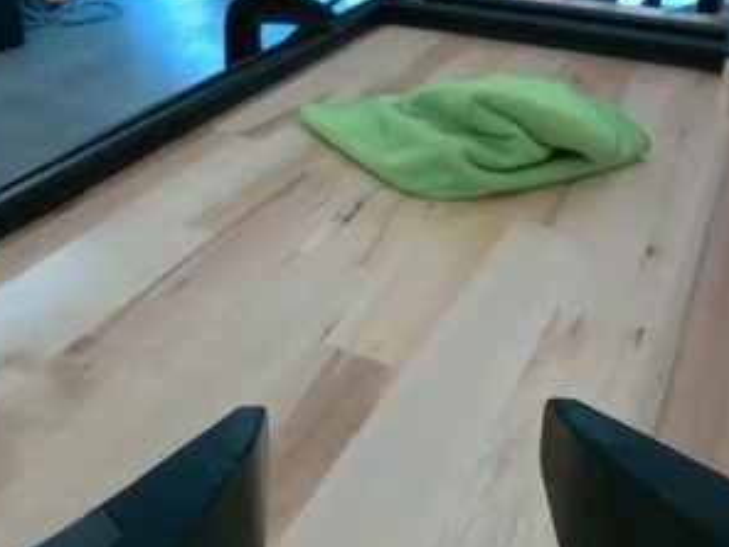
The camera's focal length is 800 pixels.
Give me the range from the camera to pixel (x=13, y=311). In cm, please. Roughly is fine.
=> Roughly 35cm from the viewpoint.
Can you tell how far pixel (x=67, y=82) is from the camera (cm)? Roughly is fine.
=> Pixel (x=67, y=82) sits about 305cm away.
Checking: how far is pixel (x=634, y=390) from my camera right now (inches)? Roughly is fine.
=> It's 13in away.
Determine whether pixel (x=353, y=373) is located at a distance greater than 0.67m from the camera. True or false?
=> false
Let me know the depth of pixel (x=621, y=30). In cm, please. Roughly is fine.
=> The camera is 70cm from pixel (x=621, y=30).
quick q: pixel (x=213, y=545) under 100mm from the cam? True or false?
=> true
